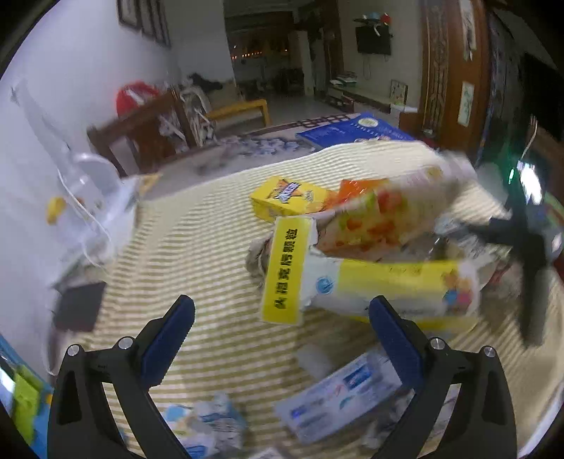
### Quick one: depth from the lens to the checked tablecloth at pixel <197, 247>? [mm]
288

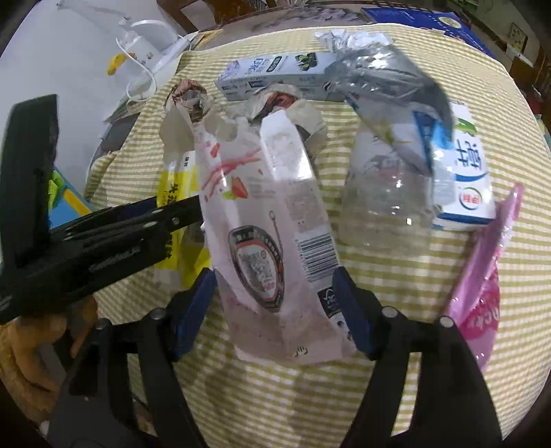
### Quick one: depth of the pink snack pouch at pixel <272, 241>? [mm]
116

